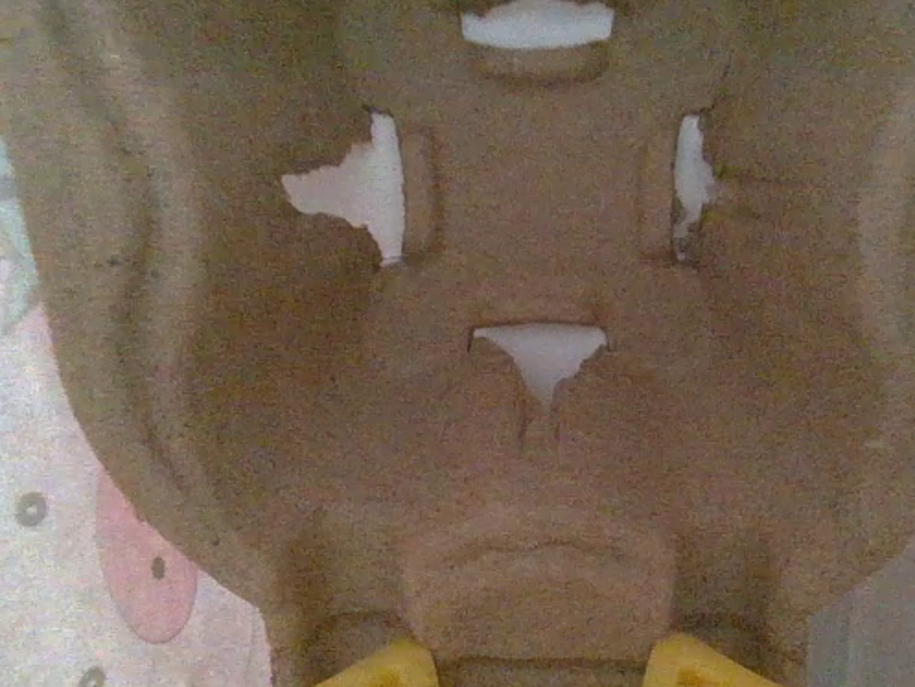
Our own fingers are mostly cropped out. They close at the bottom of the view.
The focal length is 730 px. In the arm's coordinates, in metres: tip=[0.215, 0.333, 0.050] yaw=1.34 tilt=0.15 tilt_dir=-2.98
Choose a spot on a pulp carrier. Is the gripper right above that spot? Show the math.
Pulp carrier: pixel (538, 238)
Going straight down, the gripper lands at: (542, 683)
Offset right in the image ~ -0.002 m
Offset up in the image ~ 0.053 m
Image right, in the arm's axes = (cos(yaw), sin(yaw)) = (cos(1.34), sin(1.34)) = (0.229, 0.973)
Image up, in the arm's axes = (-sin(yaw), cos(yaw)) = (-0.973, 0.229)
Move = offset right * image right + offset up * image up = -0.002 * (0.229, 0.973) + 0.053 * (-0.973, 0.229) = (-0.052, 0.010) m
Target = tip + move = (0.215, 0.333) + (-0.052, 0.010) = (0.163, 0.343) m
Length of the move = sqrt((-0.052)**2 + 0.010**2) = 0.053 m
Lined up (within 0.02 m)? 0.053 >= 0.02, so no
